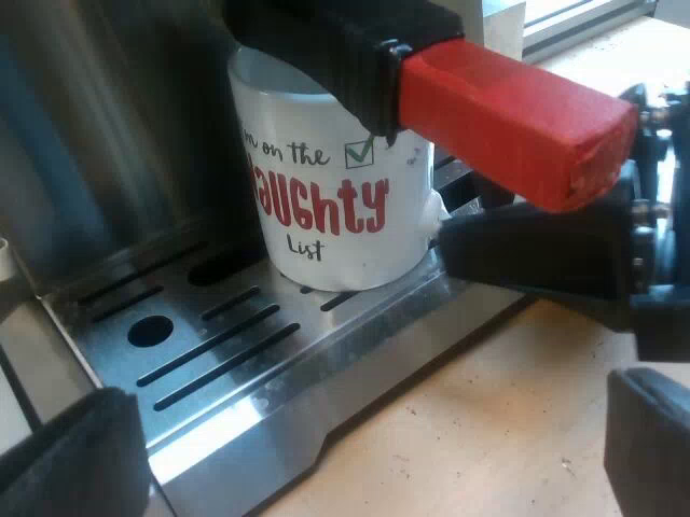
Depth reading at the wooden worktop at pixel <485, 399>? A rough figure will do. Reply in plain English.
=> I'd estimate 306 mm.
What's the spatial distance between the espresso machine at pixel <97, 140> and the mug at pixel <325, 205>? A rough figure will do. Reply in plain English.
=> About 108 mm.
Is distance camera to the mug at pixel <325, 205> smaller than 300 mm?
=> yes
If you measured from the camera, would the surface at <391, 94> or the espresso machine at pixel <97, 140> be closer? Reply in plain English.
=> The surface at <391, 94>.
Which of the surface at <151, 410> or the surface at <71, 318> is the shorter distance from the camera? Reply in plain English.
=> The surface at <151, 410> is in front.
Range to the surface at <355, 274>? A rough figure will do. Reply in plain English.
=> 281 mm, roughly.
What's the range from the camera to the surface at <116, 289>? A rough figure will do. Reply in plain English.
=> The depth is 298 mm.
From where this photo was taken, how far away is the surface at <314, 23>? A rough figure will do. Reply in plain English.
=> Close to 155 mm.
